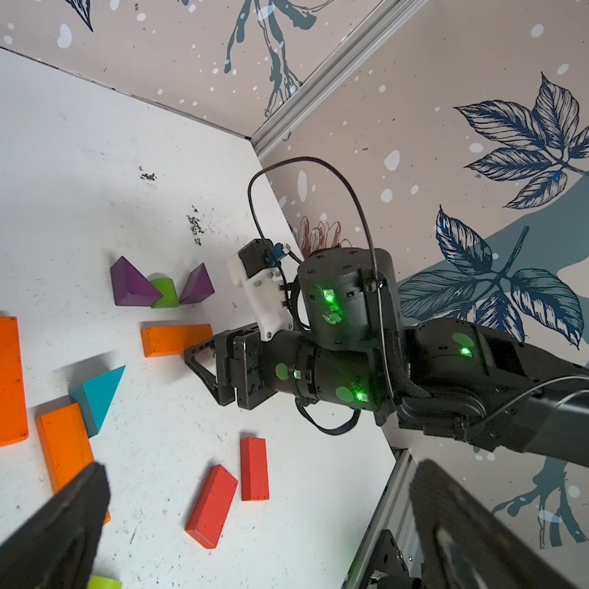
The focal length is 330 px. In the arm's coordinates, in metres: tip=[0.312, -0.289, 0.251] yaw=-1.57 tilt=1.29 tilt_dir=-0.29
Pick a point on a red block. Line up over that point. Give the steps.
Red block: at (207, 520)
Spot straight below the gripper: (12, 539)
Gap right in the picture ≈ 0.152 m
Gap up in the picture ≈ 0.022 m
Picture right, in the arm's axes = (cos(yaw), sin(yaw)) = (cos(-1.57), sin(-1.57)) = (0.001, -1.000)
Picture up, in the arm's axes = (-sin(yaw), cos(yaw)) = (1.000, 0.001)
Move = gap right × picture right + gap up × picture up = 0.152 × (0.001, -1.000) + 0.022 × (1.000, 0.001) = (0.022, -0.152) m
Goal = tip + move = (0.312, -0.289) + (0.022, -0.152) = (0.334, -0.441) m
Distance to move = √(0.022² + (-0.152)²) = 0.154 m
Lined up already (within 0.02 m)? 0.154 ≥ 0.02, so no
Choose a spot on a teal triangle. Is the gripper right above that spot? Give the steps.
Teal triangle: at (92, 395)
Spot straight below the gripper: (12, 539)
Gap right in the picture ≈ 0.012 m
Gap up in the picture ≈ 0.089 m
Picture right, in the arm's axes = (cos(yaw), sin(yaw)) = (cos(-1.57), sin(-1.57)) = (0.001, -1.000)
Picture up, in the arm's axes = (-sin(yaw), cos(yaw)) = (1.000, 0.001)
Move = gap right × picture right + gap up × picture up = 0.012 × (0.001, -1.000) + 0.089 × (1.000, 0.001) = (0.089, -0.012) m
Goal = tip + move = (0.312, -0.289) + (0.089, -0.012) = (0.401, -0.301) m
Distance to move = √(0.089² + (-0.012)²) = 0.090 m
Lined up (within 0.02 m)? 0.090 ≥ 0.02, so no
